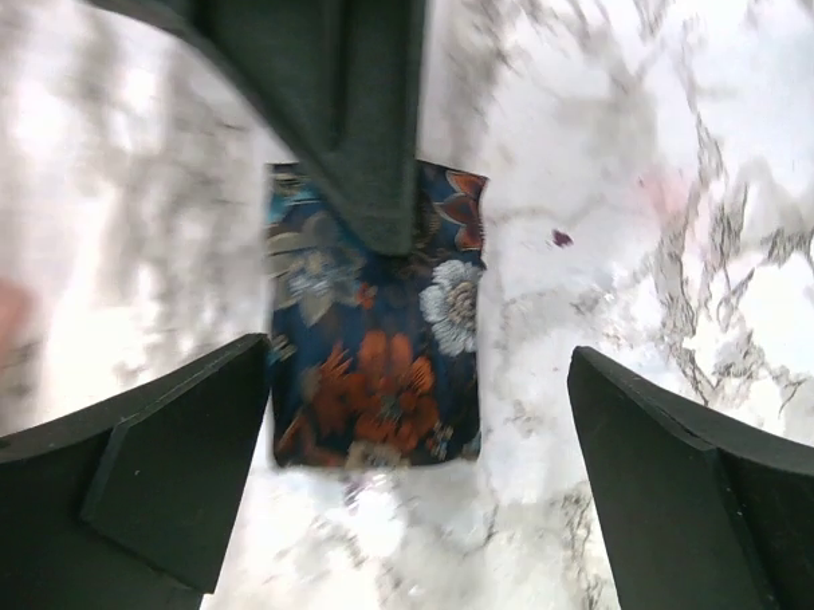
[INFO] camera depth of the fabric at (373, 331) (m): 0.138
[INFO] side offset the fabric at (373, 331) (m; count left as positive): 0.009
